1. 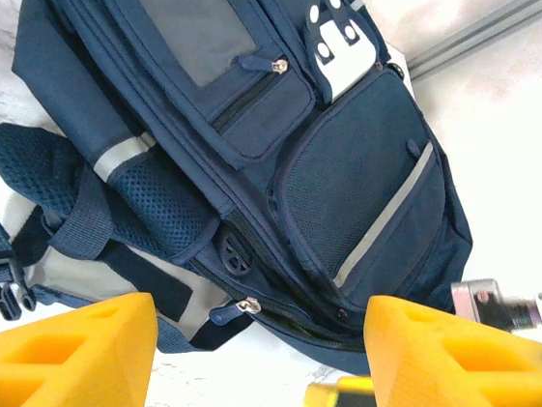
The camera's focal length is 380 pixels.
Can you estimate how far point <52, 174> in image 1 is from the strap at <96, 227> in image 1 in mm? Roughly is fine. 36mm
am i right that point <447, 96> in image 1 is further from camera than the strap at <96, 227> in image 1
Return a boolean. true
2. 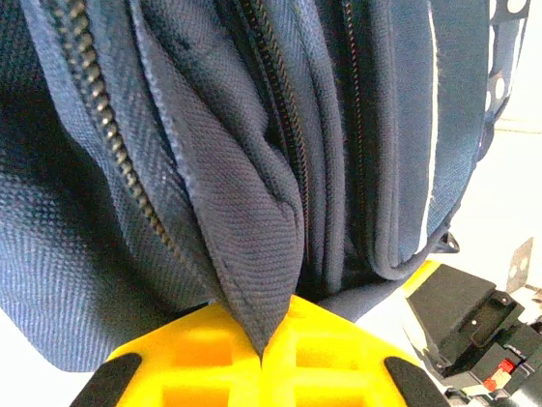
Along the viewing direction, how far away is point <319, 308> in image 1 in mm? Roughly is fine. 288mm
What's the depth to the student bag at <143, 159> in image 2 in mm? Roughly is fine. 57mm
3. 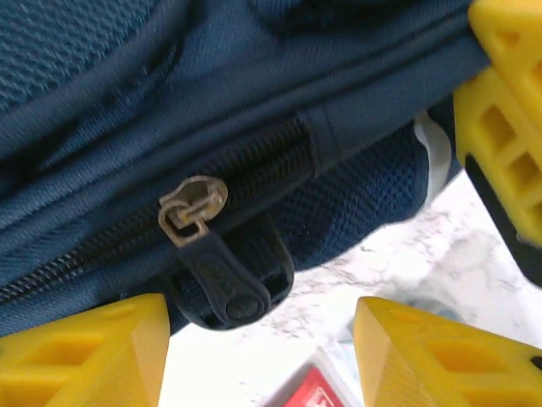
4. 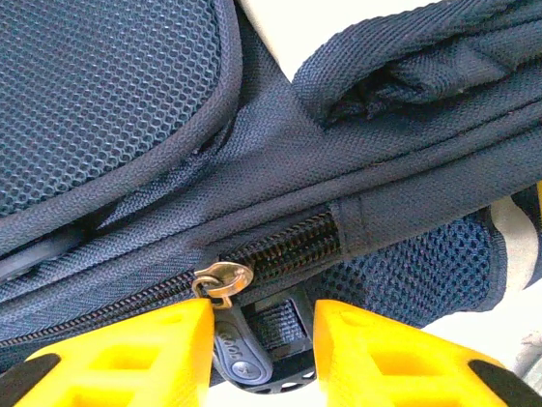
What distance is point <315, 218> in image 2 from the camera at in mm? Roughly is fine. 100mm
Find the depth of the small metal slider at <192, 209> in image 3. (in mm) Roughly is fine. 81mm
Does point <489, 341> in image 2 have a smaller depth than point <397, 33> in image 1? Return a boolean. true
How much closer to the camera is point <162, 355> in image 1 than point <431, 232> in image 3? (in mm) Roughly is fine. 67mm
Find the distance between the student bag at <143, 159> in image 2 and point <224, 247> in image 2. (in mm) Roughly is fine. 20mm
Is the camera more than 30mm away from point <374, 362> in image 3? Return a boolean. true
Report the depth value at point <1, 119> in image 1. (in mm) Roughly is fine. 222mm
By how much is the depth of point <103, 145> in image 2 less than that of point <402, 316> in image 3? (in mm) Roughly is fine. 24mm
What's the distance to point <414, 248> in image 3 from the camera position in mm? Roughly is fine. 312mm
